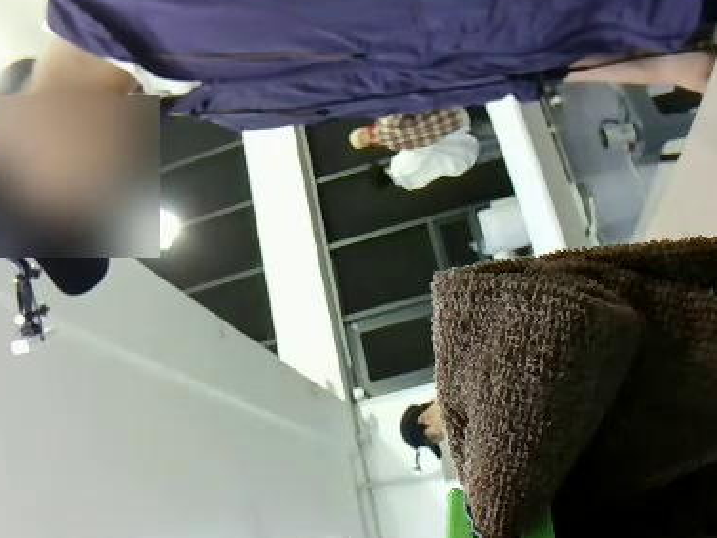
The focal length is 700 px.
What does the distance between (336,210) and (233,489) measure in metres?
3.37

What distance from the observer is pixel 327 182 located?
252.41 inches

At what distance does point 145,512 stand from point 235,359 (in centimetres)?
153.8

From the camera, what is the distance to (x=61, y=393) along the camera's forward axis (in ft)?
7.60

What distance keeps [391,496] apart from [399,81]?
565.1 cm

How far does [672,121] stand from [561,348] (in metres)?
2.41

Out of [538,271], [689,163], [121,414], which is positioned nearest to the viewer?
[538,271]

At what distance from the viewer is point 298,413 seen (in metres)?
4.93

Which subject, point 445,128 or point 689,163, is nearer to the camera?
point 689,163

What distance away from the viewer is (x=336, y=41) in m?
0.61

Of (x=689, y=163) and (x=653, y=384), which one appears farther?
(x=689, y=163)

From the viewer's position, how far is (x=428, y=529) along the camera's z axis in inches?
228.27

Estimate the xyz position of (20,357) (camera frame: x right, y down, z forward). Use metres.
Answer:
(-1.140, 0.281, 2.145)

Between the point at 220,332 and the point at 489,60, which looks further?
the point at 220,332

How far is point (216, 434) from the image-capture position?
348.2 cm

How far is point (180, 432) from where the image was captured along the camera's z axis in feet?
10.19

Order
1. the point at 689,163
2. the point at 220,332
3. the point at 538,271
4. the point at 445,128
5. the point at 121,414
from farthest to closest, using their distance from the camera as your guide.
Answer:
the point at 445,128
the point at 220,332
the point at 121,414
the point at 689,163
the point at 538,271

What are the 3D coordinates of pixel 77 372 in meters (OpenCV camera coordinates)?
(-1.061, 0.378, 2.459)

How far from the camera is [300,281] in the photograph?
19.968 ft

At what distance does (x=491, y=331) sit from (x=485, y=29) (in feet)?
1.83

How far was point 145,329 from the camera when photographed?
121.97 inches

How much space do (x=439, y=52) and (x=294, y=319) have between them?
5.44m

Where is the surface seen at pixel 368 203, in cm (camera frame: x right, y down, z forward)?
(9.5, -60.1, 630.7)
